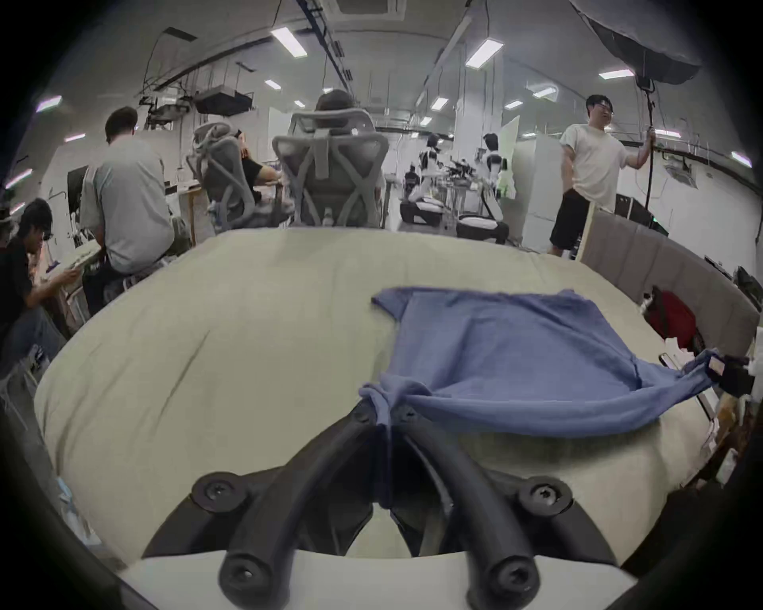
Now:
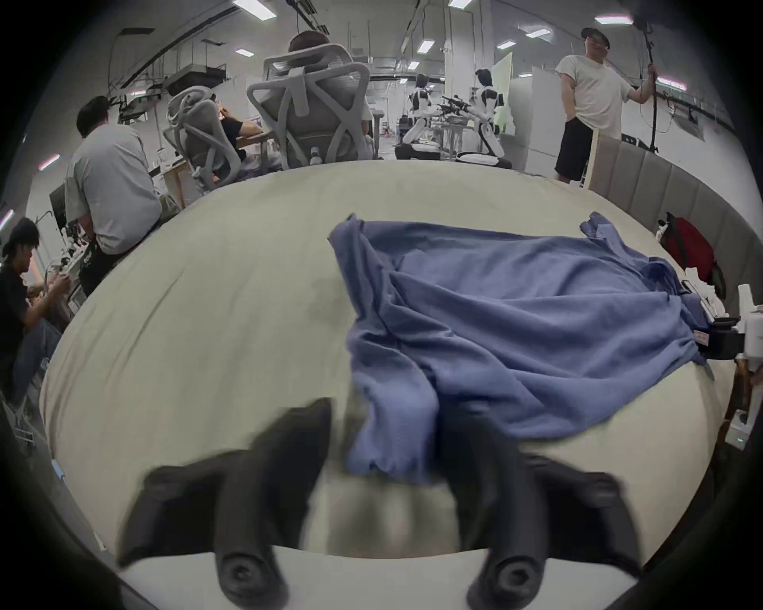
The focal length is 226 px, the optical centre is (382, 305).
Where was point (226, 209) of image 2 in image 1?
[243, 267]
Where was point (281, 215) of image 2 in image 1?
[299, 294]
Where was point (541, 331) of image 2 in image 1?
[503, 434]
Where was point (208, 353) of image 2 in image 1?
[250, 433]
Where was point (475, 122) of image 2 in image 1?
[479, 186]
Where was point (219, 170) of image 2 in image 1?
[233, 208]
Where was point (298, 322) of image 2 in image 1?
[326, 419]
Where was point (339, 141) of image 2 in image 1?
[352, 206]
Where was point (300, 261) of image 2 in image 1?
[322, 358]
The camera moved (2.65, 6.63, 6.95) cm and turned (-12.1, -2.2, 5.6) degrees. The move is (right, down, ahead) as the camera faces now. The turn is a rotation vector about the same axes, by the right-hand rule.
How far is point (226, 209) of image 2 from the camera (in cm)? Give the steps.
In image 1: (243, 267)
Lens distortion: too large to triangulate
Depth by eye ≈ 46.8 cm
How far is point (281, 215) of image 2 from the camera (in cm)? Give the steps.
In image 1: (299, 294)
Lens distortion: too large to triangulate
Depth by eye ≈ 37.0 cm
